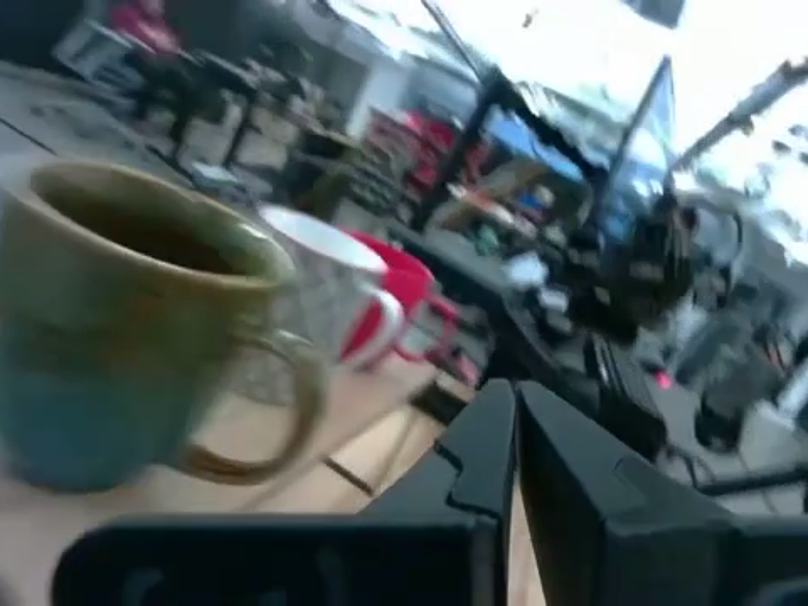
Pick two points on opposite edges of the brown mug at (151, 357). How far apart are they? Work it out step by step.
Real span ≈ 11.7 cm
Endpoints: (151, 177), (151, 462)
Span in pixels = 462 - 177 = 285 px
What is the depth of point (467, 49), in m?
3.27
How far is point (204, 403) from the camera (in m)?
0.22
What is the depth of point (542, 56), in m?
3.18
